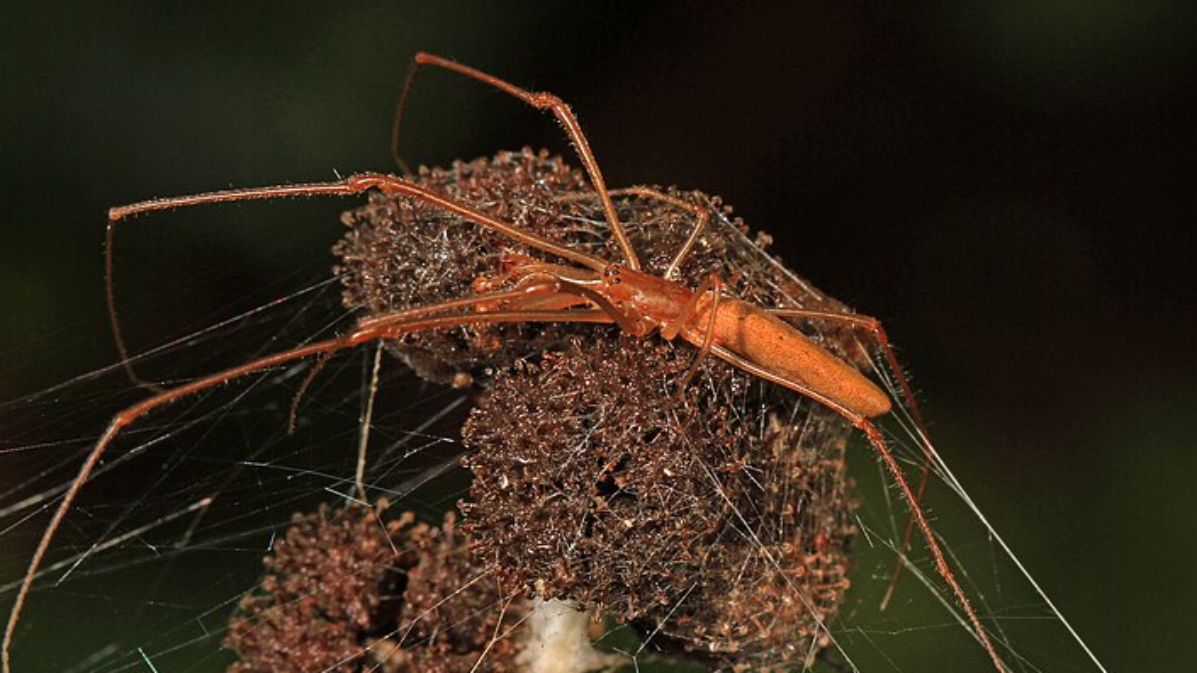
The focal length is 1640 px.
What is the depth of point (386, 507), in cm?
7.4
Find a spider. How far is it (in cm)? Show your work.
Position in the image: (569, 299)
Edge pixels: (111, 248), (892, 359)
Size in pixels = √((892 − 111)² + (359 − 248)²) = 789 px
Actual size ≈ 3.5 cm
Depth = focal length × actual size ÷ size in pixels = 1640 × 3.5 ÷ 789 = 7.3 cm
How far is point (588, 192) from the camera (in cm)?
7.8
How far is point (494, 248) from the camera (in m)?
0.075
